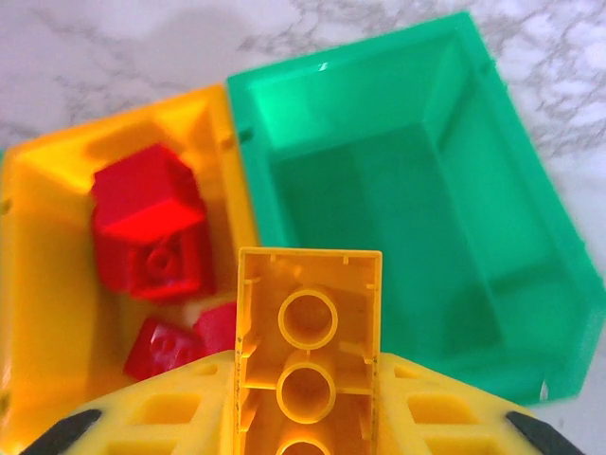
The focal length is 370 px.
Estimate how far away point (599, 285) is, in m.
0.136
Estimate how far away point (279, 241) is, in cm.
15.3
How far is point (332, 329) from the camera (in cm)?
7.9
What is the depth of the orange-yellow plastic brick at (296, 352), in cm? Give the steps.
Actual span ~ 3.0 cm
Endpoints: (236, 350), (377, 355)
Span in the image = sqrt((377 - 236)**2 + (355 - 350)**2) = 141 px
Distance from the camera = focal length * actual span / span in the image = 370 * 3.0 / 141 = 7.9 cm
